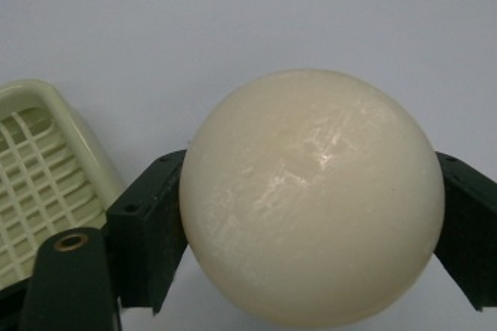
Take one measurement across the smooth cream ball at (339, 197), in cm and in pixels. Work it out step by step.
Real size ≈ 6.1 cm
Endpoints: (180, 197), (443, 197)
Apparent size = 443 - 180 = 263 px
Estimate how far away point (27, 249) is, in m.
0.141
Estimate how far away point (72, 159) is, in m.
0.163
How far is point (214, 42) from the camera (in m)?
0.232
